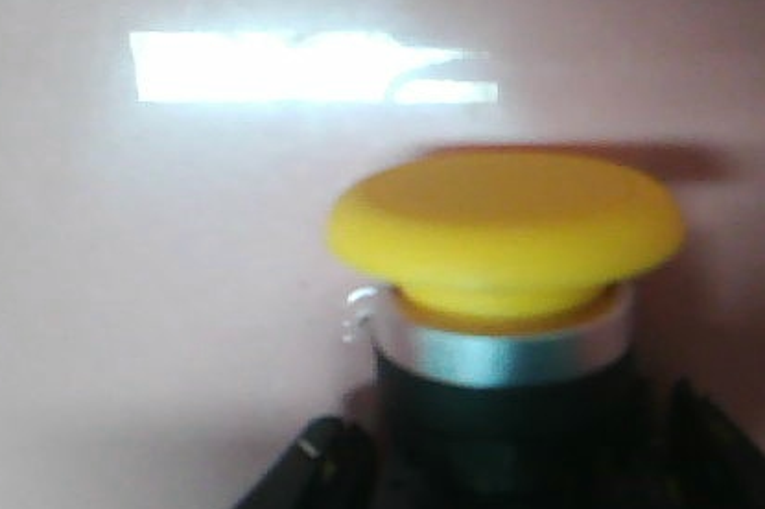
- What is the true length of the button, not its size in pixels? Round it.
- 4 cm
